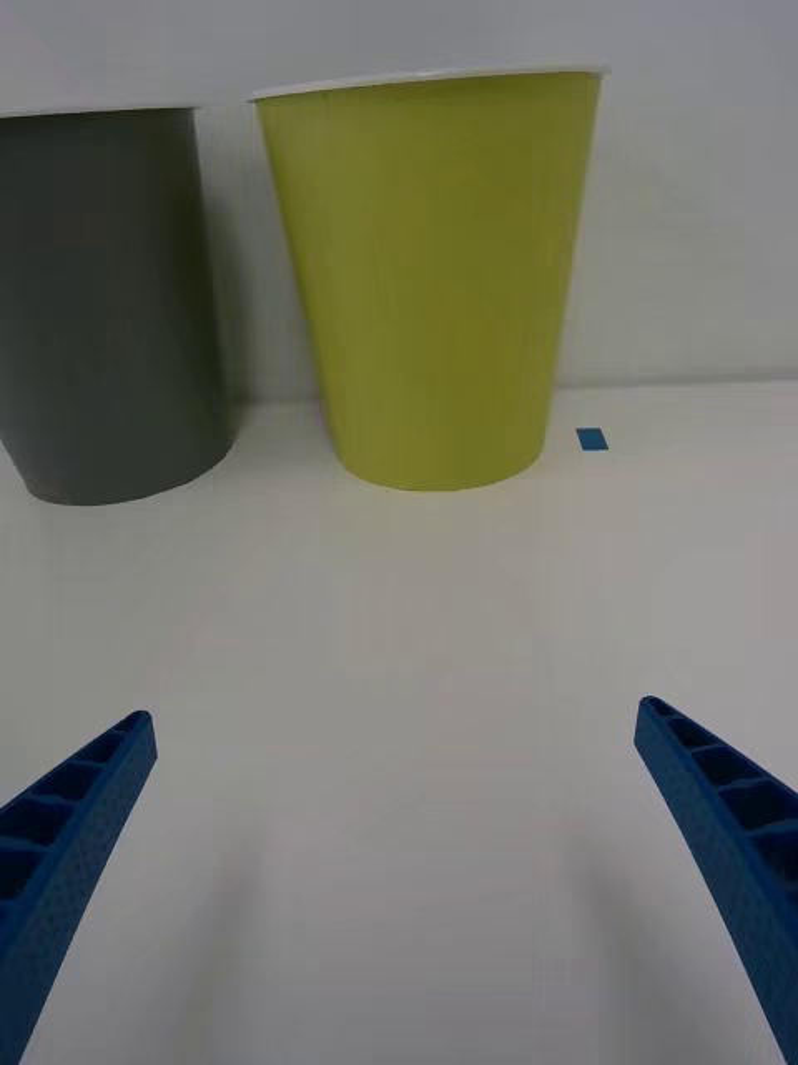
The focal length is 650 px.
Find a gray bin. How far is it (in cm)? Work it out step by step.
Position in the image: (107, 317)
Edges: (101, 111), (121, 502)
Apparent span = sqrt((121 - 101)**2 + (502 - 111)**2) = 392 px
Physical span ~ 23.1 cm
Depth = focal length * physical span / apparent span = 650 * 23.1 / 392 = 38.3 cm
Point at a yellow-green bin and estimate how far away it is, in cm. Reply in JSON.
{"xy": [436, 285], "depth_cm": 35.5}
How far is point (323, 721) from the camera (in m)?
0.277
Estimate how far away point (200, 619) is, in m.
0.339
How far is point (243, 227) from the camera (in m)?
0.508
